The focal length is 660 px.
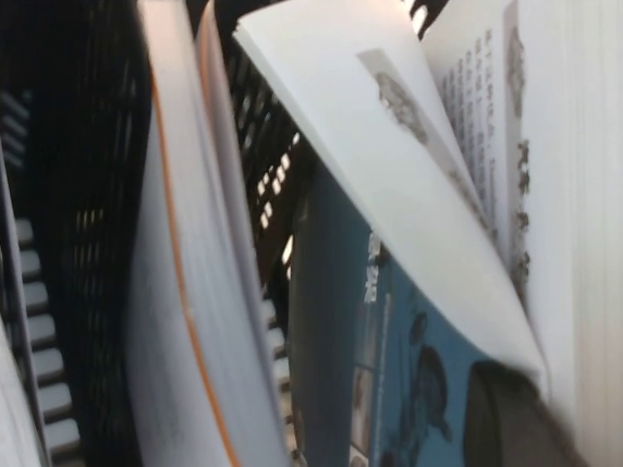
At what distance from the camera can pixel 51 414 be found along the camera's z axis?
0.394 metres

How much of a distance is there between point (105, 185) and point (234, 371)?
13.5 centimetres

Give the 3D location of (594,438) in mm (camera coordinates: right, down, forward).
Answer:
(40, 29, 95)

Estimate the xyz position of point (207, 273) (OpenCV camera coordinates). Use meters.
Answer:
(-0.028, 0.011, 0.176)

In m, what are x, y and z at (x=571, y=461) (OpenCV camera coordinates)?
(0.031, 0.027, 0.080)

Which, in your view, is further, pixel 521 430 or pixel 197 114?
pixel 197 114

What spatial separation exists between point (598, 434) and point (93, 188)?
24.6cm

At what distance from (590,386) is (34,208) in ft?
1.279

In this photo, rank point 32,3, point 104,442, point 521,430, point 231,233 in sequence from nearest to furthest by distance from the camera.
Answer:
point 521,430 → point 231,233 → point 32,3 → point 104,442

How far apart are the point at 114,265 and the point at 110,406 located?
0.338 feet

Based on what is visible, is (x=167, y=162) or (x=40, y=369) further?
(x=40, y=369)

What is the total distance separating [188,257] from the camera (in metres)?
0.177

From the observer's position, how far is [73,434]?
389 millimetres

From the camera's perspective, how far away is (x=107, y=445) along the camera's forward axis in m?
0.373

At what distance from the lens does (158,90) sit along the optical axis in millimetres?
191

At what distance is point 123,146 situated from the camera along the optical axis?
239 mm

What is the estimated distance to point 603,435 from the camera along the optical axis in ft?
0.313

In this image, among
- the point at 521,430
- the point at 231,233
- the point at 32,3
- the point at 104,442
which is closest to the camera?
the point at 521,430

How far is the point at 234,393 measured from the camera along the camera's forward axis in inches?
6.69

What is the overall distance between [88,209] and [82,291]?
68 millimetres

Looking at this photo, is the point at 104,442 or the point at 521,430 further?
the point at 104,442

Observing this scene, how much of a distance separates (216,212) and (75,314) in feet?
0.771

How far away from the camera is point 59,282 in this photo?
15.90 inches
